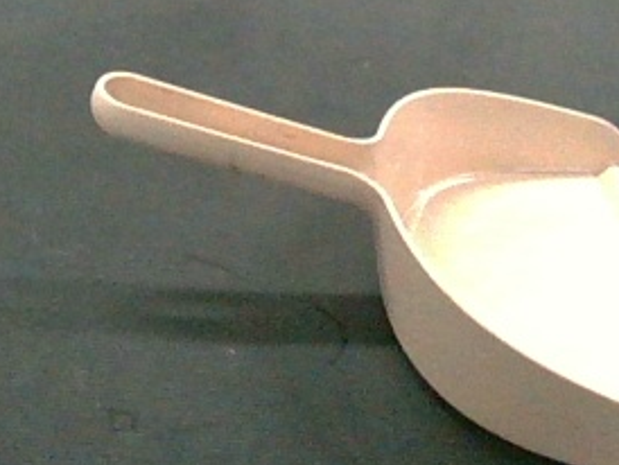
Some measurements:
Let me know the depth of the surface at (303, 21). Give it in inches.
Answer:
26.9 inches
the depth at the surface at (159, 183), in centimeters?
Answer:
47.9 centimeters
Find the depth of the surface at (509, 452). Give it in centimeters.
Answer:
35.2 centimeters
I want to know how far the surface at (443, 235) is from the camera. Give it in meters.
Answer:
0.450 meters
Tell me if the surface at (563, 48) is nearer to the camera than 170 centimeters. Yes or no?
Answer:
Yes
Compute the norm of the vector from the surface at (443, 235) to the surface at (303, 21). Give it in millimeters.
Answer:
292 millimeters
